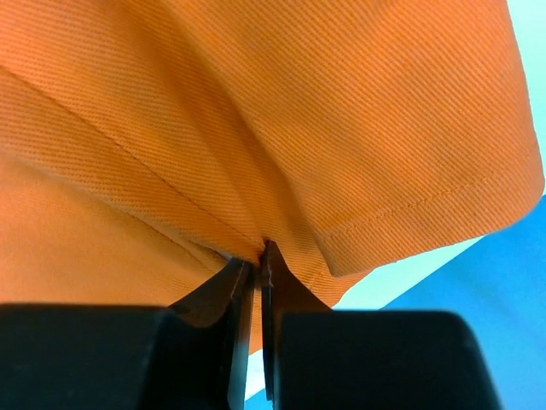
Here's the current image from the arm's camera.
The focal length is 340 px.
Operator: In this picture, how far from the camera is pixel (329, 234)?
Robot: 12.0 cm
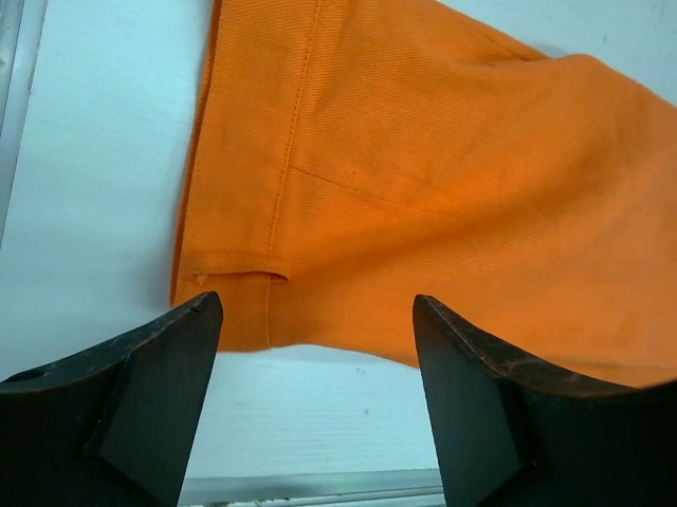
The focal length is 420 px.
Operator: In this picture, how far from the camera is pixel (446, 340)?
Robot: 10.7 cm
